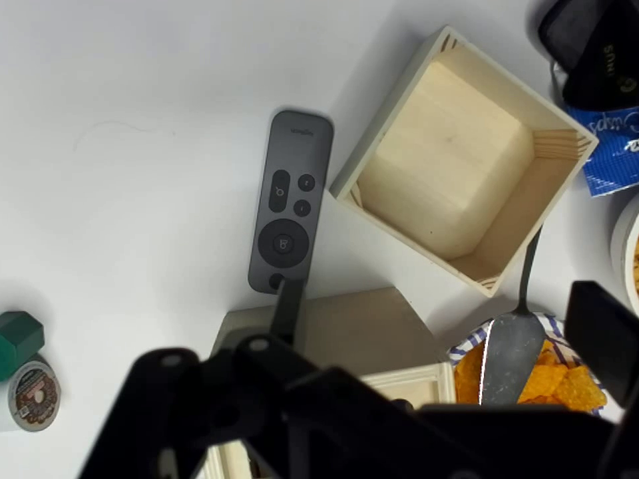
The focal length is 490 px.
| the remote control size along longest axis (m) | 0.139 |
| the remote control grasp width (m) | 0.046 |
